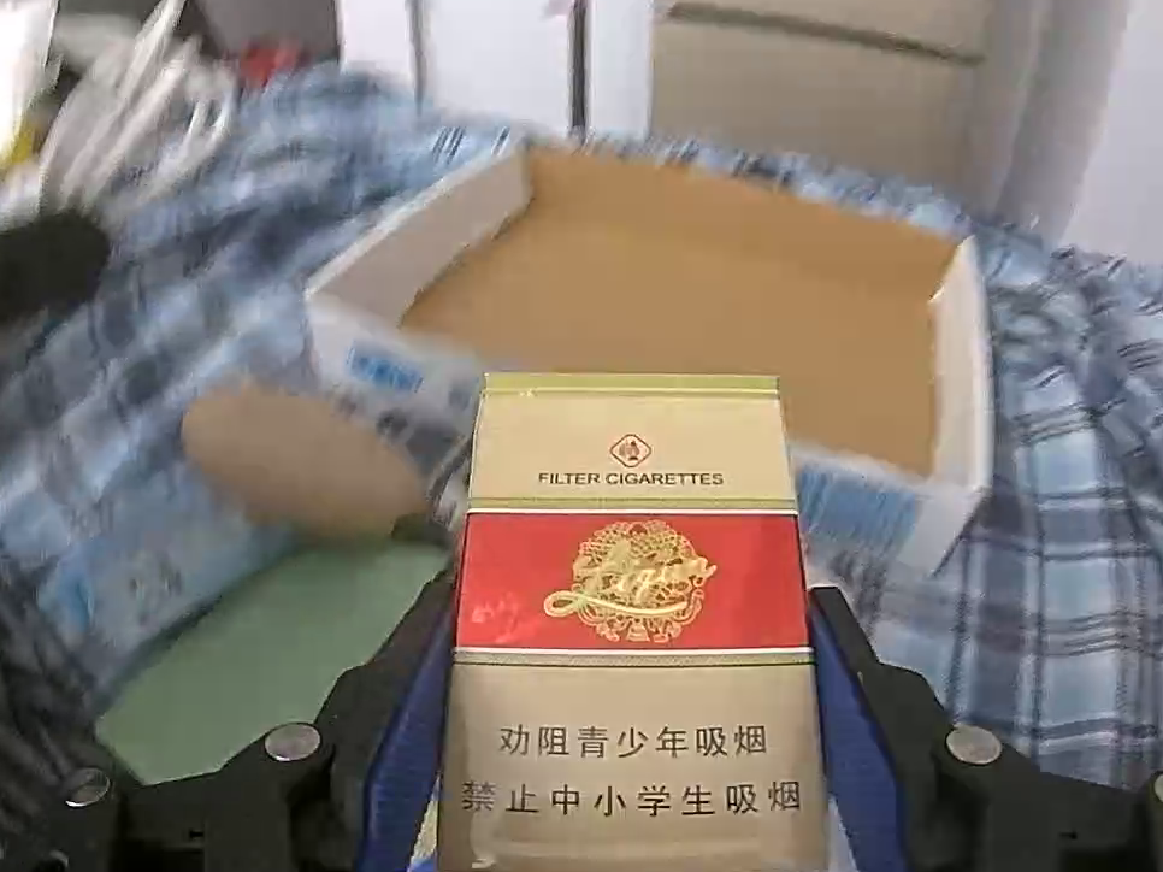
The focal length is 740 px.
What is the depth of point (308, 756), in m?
0.071
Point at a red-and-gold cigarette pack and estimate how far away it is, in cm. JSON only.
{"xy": [636, 718], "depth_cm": 9.7}
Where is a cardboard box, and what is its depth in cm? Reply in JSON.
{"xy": [549, 260], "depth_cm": 35.8}
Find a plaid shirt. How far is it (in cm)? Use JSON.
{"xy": [1110, 619], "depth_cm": 20.1}
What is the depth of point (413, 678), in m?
0.087
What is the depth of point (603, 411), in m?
0.125
